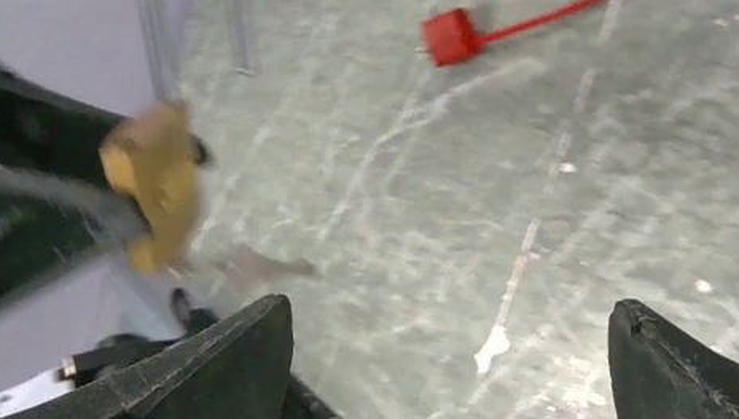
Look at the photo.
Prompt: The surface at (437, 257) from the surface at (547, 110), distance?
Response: Straight line: 13.4 centimeters.

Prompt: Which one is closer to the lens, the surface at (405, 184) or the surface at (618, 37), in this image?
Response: It looks like the surface at (618, 37) is nearer.

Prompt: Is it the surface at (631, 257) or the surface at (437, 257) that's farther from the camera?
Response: Probably the surface at (437, 257).

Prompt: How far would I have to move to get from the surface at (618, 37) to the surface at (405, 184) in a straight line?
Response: Looks like 19.5 centimeters.

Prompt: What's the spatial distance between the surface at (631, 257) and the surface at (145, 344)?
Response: The distance is about 39.3 centimeters.

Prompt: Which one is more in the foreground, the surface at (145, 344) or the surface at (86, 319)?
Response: The closer one is the surface at (145, 344).

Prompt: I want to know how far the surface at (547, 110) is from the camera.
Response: About 43.7 centimeters.

